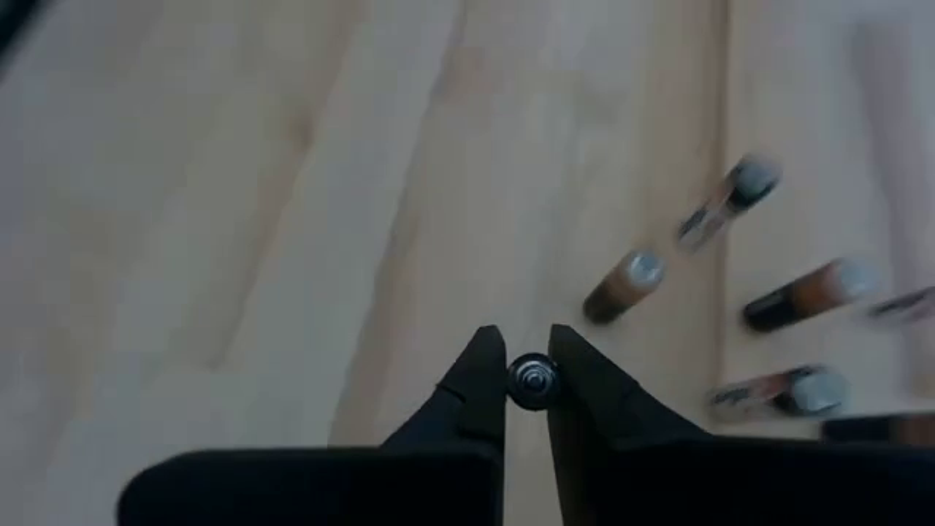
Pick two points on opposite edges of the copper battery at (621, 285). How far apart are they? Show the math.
True span ~ 1.3 cm
Edges: (609, 273), (638, 302)
Apparent span = sqrt((638 - 609)**2 + (302 - 273)**2) = 41 px
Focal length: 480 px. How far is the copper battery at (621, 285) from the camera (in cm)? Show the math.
Depth = focal length * true span / apparent span = 480 * 1.3 / 41 = 15.2 cm
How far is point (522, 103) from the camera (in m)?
0.22
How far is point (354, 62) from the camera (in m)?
0.23
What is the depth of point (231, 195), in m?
0.20
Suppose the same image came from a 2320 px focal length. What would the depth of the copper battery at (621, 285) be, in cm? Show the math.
Depth = focal length * true span / apparent span = 2320 * 1.3 / 41 = 73.6 cm
